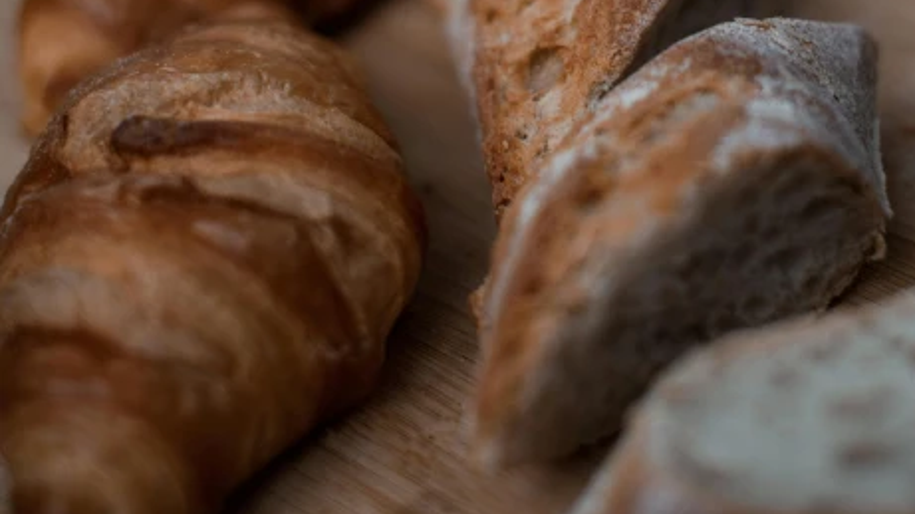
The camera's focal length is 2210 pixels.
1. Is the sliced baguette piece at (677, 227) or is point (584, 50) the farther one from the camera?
Point (584, 50) is further away.
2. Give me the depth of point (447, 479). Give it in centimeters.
38.1 centimeters from the camera.
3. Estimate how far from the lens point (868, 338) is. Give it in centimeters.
The camera is 35.2 centimeters from point (868, 338).
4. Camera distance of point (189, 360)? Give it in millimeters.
About 360 millimeters from the camera.
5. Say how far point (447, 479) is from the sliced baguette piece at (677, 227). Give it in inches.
I'd say 2.5 inches.
